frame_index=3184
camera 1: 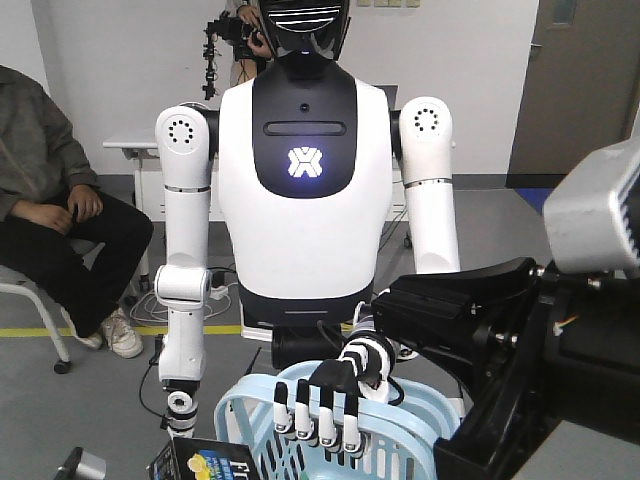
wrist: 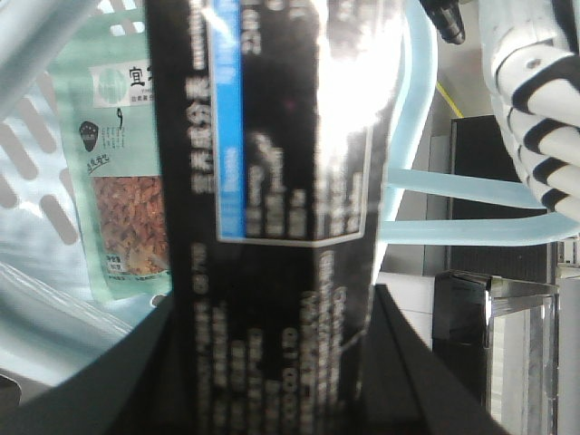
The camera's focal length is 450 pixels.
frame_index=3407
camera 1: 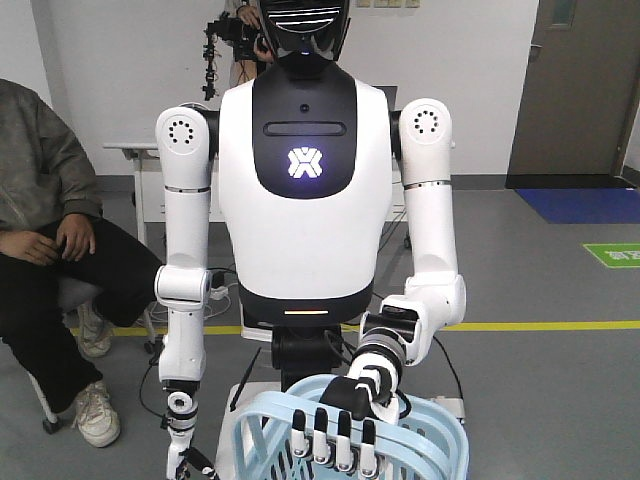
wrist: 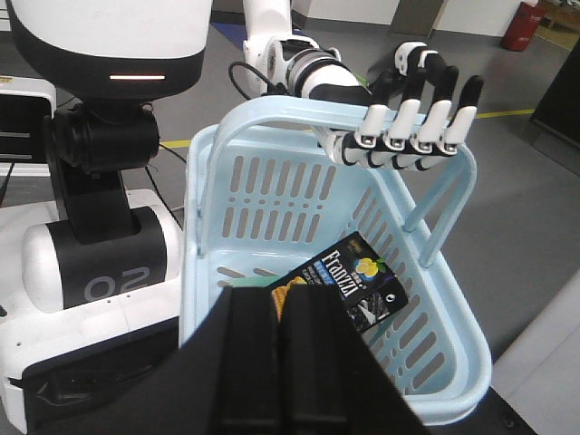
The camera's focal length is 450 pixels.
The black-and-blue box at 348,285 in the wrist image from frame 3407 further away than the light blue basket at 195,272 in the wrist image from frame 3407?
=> yes
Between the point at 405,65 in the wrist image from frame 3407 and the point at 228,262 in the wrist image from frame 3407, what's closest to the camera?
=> Should be the point at 405,65 in the wrist image from frame 3407.
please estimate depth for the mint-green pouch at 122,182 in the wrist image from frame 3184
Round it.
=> 30 cm from the camera.
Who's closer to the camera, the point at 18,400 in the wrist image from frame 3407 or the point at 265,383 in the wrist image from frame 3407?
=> The point at 265,383 in the wrist image from frame 3407 is closest.
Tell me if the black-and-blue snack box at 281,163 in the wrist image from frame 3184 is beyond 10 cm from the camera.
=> no
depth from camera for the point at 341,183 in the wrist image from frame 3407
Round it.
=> Looks like 49 cm.
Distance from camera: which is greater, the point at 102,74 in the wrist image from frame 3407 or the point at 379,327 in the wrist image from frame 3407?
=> The point at 102,74 in the wrist image from frame 3407 is more distant.
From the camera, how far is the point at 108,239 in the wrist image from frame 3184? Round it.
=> Approximately 31 cm.
